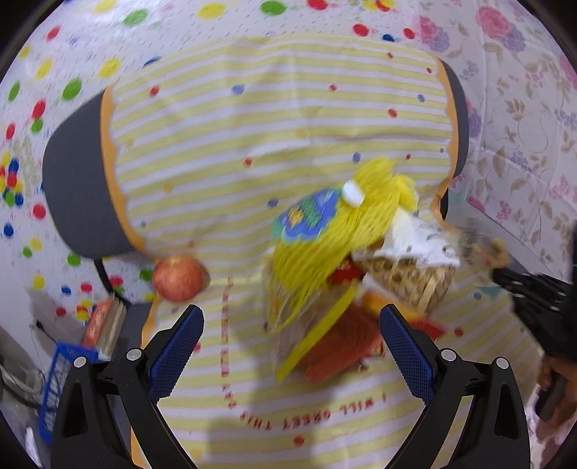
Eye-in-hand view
Operator: Check: the spot at x=190, y=332 nearer than 20 centimeters to camera? Reply YES or NO.
Robot: YES
Operator: ok so the spot at x=241, y=70 and the spot at x=243, y=393, which one is further away from the camera in this shot
Robot: the spot at x=241, y=70
Operator: Is the spot at x=416, y=361 nearer the camera than the spot at x=325, y=202, or is it the reverse?
Robot: the spot at x=416, y=361
Operator: Give an estimate of the distance between the spot at x=190, y=332 and the spot at x=463, y=151.
Robot: 49.5 centimeters
Operator: How far away does the spot at x=309, y=396 sit from the point where this was shot?
Robot: 17.1 centimeters
Operator: For the log: distance between the spot at x=325, y=202 and the spot at x=309, y=396?
Robot: 18.3 centimeters
Operator: Distance from camera to the spot at x=463, y=151: does it exceed 20 centimeters? Reply YES or NO.
Robot: YES
Operator: How much is the distance from the spot at x=416, y=361 to the spot at x=241, y=70?
Robot: 31.5 centimeters
